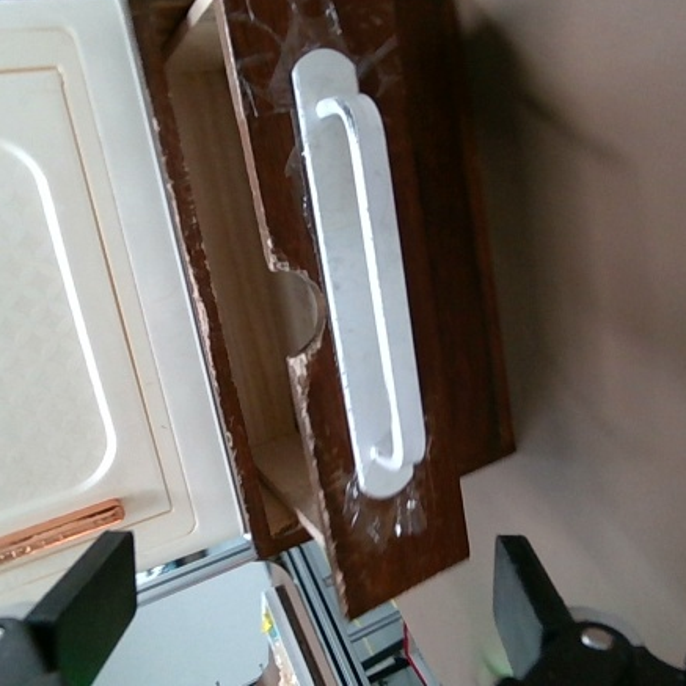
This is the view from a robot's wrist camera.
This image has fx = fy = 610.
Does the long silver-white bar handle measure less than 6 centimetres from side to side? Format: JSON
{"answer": true}
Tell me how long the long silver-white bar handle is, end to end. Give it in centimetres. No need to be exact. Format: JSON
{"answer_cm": 21}
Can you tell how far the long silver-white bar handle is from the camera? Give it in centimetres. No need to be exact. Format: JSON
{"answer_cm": 28}
